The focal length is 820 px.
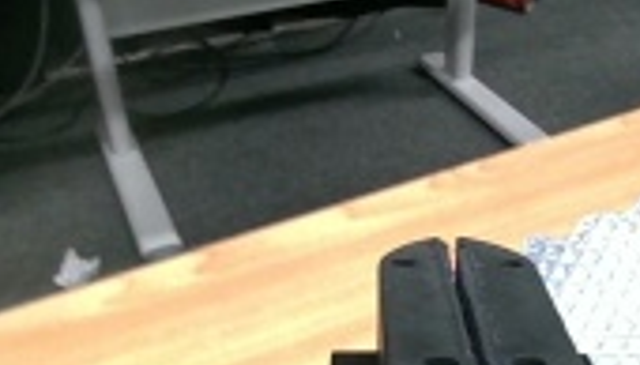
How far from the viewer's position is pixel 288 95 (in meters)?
1.827

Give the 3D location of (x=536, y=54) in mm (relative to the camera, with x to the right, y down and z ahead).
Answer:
(523, -304, 1976)

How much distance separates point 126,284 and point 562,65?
1.734 meters

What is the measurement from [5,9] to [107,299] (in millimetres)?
1573

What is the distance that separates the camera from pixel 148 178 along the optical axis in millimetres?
1510

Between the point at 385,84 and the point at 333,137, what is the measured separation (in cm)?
24.7

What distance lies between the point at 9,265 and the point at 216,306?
114.8cm

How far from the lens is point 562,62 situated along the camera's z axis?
76.22 inches

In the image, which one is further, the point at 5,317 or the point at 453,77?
the point at 453,77

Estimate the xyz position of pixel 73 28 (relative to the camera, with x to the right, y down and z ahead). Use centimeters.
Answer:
(-52.5, -32.5, 182.9)

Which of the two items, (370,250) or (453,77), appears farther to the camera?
(453,77)

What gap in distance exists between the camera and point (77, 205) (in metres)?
1.515

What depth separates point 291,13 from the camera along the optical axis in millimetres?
2071

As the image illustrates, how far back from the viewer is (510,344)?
0.085m

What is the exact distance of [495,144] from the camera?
162.7 centimetres

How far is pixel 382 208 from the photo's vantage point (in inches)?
15.18

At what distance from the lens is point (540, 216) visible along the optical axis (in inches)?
14.67

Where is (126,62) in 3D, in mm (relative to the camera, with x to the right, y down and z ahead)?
(-450, -277, 1987)

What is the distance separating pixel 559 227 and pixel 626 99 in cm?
154.2

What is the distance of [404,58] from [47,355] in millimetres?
1718
